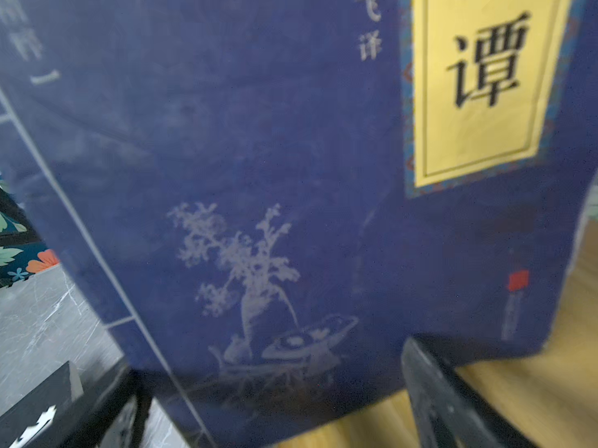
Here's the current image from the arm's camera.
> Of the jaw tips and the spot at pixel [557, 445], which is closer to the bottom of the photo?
the spot at pixel [557, 445]
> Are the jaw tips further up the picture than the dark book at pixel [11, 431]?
yes
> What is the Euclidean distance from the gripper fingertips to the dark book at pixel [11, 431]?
388 mm
